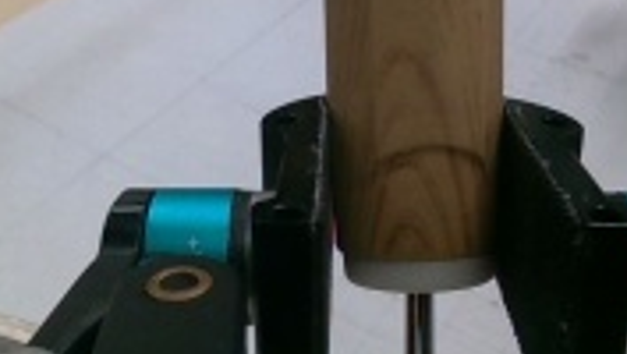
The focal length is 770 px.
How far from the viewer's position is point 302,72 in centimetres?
42.6

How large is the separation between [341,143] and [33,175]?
0.307 meters

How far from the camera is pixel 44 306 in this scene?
31.3 centimetres

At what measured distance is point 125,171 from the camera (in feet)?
1.205

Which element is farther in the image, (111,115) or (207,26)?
(207,26)

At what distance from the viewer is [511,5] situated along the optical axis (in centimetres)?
48.1

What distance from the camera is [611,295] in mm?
74

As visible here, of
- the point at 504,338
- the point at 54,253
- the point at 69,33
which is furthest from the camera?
the point at 69,33

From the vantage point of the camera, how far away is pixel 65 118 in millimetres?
394

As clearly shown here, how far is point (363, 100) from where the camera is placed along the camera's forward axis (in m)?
0.085

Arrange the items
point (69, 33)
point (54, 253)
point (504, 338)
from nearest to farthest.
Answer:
point (504, 338), point (54, 253), point (69, 33)

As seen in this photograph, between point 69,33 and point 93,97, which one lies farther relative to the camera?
point 69,33

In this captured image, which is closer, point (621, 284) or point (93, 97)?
point (621, 284)

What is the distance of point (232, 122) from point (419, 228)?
31.3 cm

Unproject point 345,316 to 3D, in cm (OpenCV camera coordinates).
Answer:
(1.3, 5.5, 31.0)

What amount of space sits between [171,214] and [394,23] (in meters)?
0.031

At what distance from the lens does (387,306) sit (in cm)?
31.5

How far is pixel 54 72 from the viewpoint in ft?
1.382

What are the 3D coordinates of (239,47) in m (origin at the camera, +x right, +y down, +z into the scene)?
(-0.042, -0.075, 0.441)

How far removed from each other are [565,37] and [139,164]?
0.261 metres

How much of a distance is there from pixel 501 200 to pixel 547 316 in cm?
1.6

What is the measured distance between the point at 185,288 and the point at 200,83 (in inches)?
13.96

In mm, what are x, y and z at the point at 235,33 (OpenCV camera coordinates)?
(-46, -85, 451)
